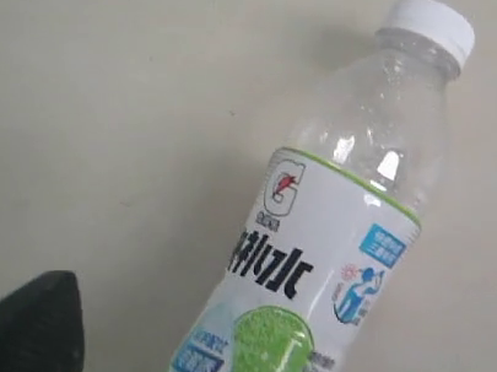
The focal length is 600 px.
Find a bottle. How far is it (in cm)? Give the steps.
Pixel: (333, 221)
Edges: (248, 219), (381, 290)
Size in pixels = sqrt((381 - 248)^2 + (290 - 219)^2) = 151 px
Real size: about 6.1 cm
Depth = focal length * real size / size in pixels = 600 * 6.1 / 151 = 24.2 cm
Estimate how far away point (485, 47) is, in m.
0.304
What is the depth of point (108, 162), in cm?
35.2
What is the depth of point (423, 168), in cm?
25.1
